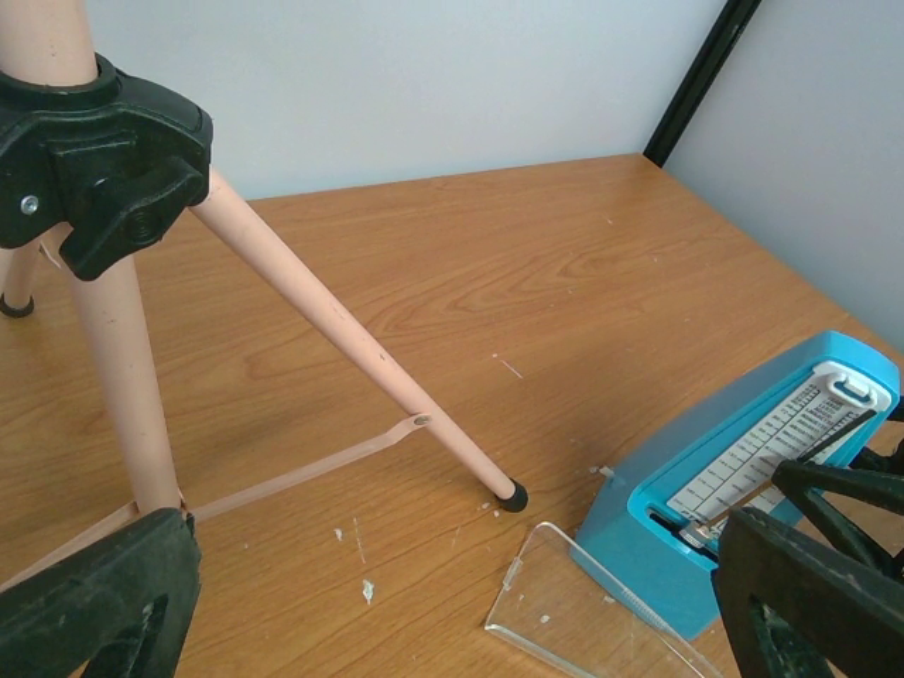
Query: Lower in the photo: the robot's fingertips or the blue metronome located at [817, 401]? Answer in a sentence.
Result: The robot's fingertips are lower in the photo.
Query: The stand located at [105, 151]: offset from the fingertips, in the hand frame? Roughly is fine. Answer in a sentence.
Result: Move 8 cm left, 6 cm up and 6 cm forward.
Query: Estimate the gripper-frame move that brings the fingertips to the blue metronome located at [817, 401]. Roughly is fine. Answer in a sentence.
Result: In gripper coordinates, the offset from the fingertips to the blue metronome located at [817, 401] is 17 cm right, 6 cm down and 16 cm forward.
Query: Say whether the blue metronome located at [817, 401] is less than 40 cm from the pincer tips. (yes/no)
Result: Yes
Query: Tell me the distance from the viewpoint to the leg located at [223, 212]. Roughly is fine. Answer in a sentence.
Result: It's roughly 16 cm from the lens.
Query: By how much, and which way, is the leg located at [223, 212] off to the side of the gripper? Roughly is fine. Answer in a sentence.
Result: That's 7 cm left.
